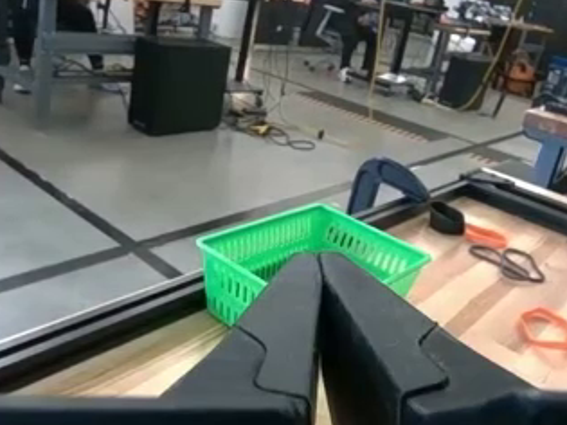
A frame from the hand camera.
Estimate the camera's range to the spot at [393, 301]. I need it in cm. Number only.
8
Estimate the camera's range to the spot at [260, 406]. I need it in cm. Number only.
4
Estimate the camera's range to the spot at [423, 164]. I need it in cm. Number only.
399
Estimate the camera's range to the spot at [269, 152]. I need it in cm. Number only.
376
